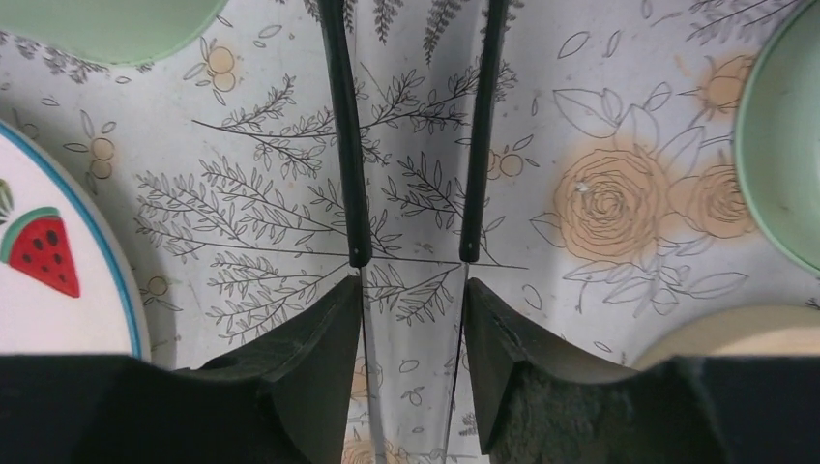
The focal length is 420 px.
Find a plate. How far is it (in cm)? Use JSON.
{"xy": [778, 113], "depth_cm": 13.7}
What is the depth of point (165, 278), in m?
0.17
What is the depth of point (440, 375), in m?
0.16
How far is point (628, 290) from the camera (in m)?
0.15
